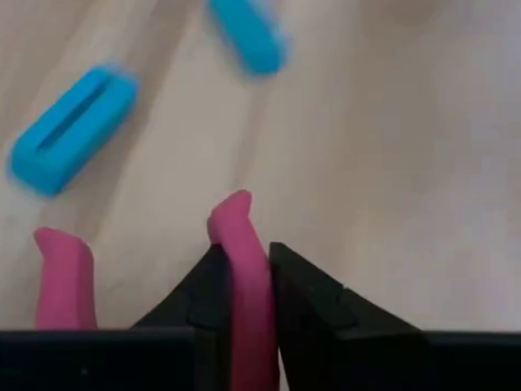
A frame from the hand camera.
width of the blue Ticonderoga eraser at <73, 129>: 22 mm
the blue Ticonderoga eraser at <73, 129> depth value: 128 mm
